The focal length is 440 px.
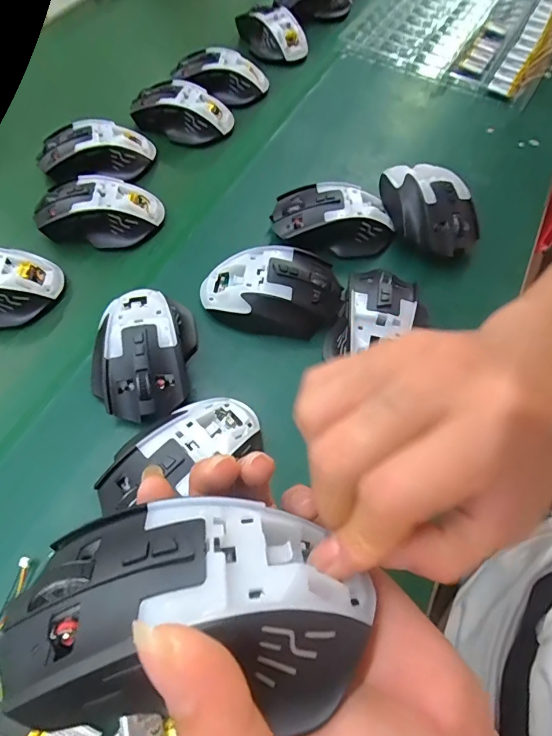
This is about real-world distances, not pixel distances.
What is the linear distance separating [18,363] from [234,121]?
0.36 m

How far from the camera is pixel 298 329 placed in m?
0.35

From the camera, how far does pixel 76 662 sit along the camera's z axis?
113 mm

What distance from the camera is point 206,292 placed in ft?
1.22

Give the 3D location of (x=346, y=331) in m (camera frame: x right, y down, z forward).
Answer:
(0.054, -0.028, 0.334)

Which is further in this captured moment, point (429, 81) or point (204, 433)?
point (429, 81)

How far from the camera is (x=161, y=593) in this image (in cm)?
12.4

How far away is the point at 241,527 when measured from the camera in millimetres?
150

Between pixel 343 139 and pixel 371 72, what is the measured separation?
0.18 metres

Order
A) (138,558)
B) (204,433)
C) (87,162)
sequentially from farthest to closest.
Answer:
(87,162), (204,433), (138,558)

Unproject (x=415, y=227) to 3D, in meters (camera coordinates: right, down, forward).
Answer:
(0.124, -0.125, 0.391)

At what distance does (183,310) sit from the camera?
0.36 meters

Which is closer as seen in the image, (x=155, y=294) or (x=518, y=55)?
(x=155, y=294)

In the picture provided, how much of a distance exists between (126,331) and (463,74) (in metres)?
0.55

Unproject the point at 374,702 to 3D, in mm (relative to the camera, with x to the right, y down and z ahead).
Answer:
(30, 101, 133)

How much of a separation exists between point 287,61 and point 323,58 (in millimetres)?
52

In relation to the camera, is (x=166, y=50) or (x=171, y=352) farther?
(x=166, y=50)

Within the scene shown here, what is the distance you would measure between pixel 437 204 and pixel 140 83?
1550 mm

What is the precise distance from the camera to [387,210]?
0.42 meters

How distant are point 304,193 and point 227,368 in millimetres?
185

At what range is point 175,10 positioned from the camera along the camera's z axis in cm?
126.3

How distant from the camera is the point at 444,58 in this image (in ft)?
1.86

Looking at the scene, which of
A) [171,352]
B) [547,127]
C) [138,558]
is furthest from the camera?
[547,127]
